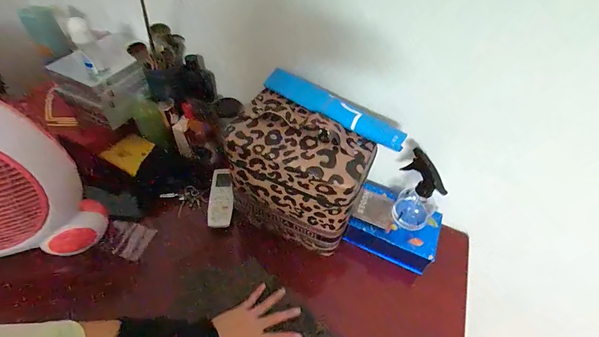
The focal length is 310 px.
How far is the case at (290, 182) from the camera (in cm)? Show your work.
Edge pixels: (222, 136), (356, 201)
True size ≈ 28.0 cm
Size in pixels = √((356 − 222)² + (201 − 136)²) = 149 px
Distance from the camera = focal length × true size / size in pixels = 310 × 28.0 / 149 = 58.3 cm
